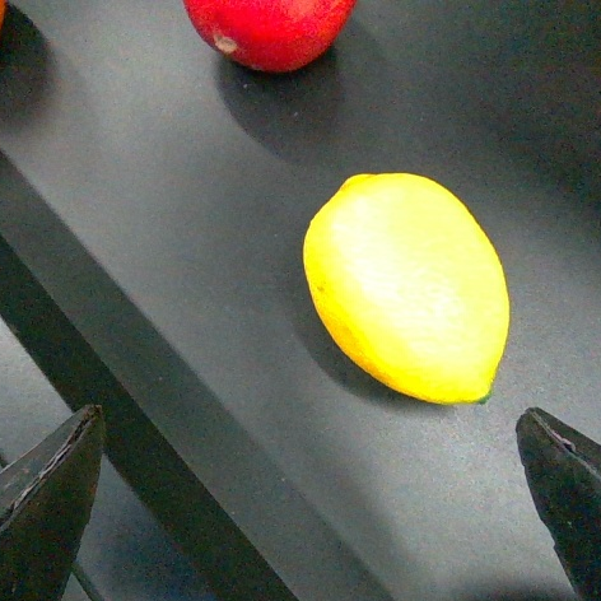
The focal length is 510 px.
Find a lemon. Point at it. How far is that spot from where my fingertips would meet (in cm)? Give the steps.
Where the fingertips would meet: pixel (305, 425), depth ≈ 10.0 cm
Lemon: pixel (405, 274), depth ≈ 15.5 cm
Ahead = object depth - fingertip depth = 15.5 - 10.0 = 5.5 cm
Right of the fingertips ≈ 3.5 cm
Down from the fingertips ≈ -3.4 cm
Total distance = sqrt(ahead^2 + right^2 + down^2) = sqrt(5.5^2 + 3.5^2 + (-3.4)^2) = 7.4 cm
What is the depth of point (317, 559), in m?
0.184
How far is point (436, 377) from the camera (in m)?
0.153
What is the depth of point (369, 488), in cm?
19.1
